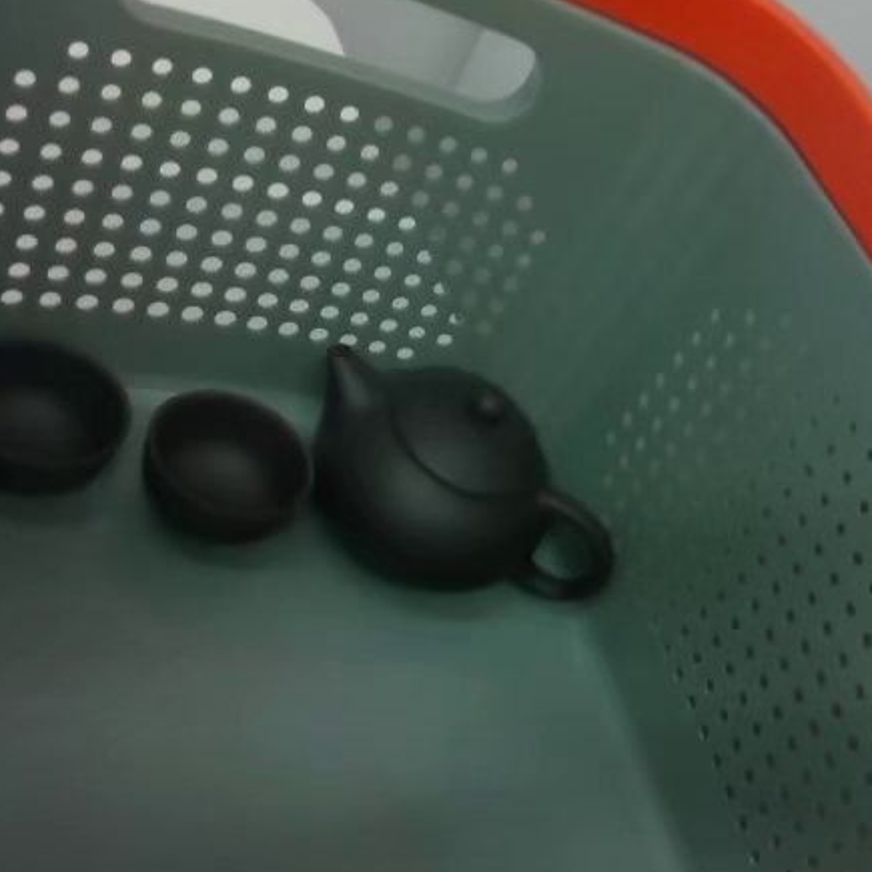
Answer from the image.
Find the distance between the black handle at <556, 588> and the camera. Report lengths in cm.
roughly 39.9 cm
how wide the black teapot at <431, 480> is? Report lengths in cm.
roughly 8.8 cm
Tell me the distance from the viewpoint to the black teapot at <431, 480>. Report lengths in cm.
roughly 36.1 cm
